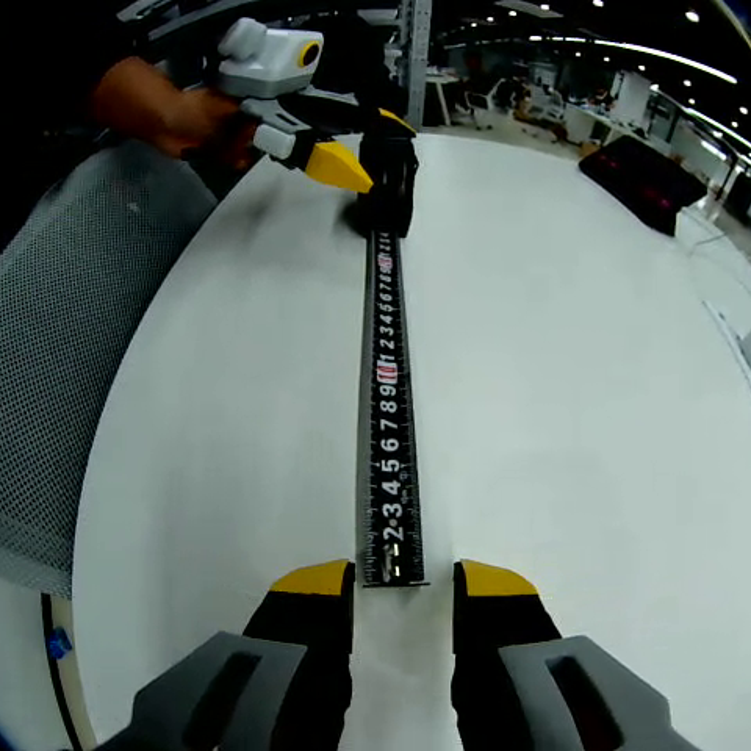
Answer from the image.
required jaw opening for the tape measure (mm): 25
